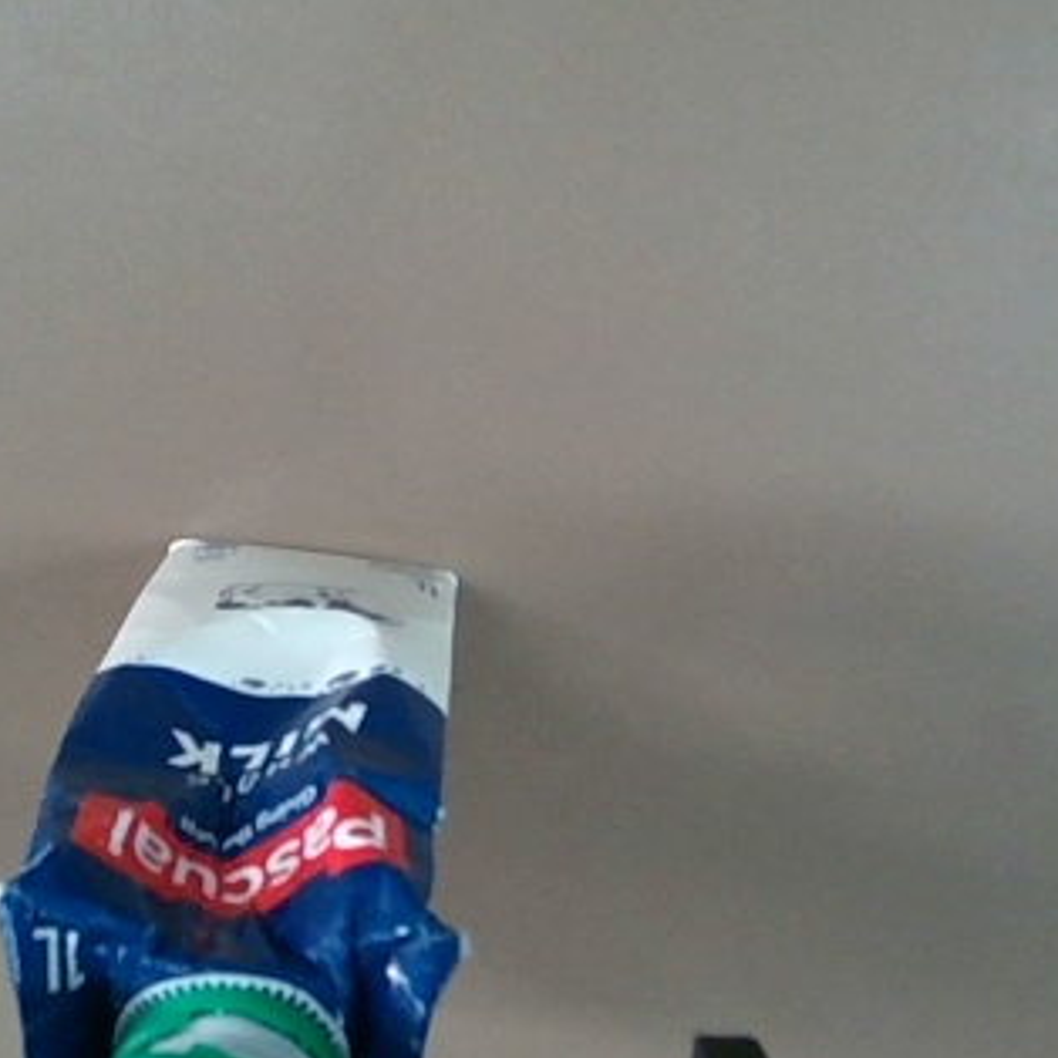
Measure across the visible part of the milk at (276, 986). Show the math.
Actual span ≈ 5.5 cm
Edges: (8, 958), (436, 1004)
Apparent span = sqrt((436 - 8)^2 + (1004 - 958)^2) = 430 px
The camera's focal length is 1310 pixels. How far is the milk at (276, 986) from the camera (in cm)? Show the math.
Distance from the camera = focal length * actual span / apparent span = 1310 * 5.5 / 430 = 16.8 cm
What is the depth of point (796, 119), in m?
0.31
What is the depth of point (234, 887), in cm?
18.8
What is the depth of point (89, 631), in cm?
34.8
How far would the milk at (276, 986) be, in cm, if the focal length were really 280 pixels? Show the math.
Distance from the camera = focal length * actual span / apparent span = 280 * 5.5 / 430 = 3.6 cm
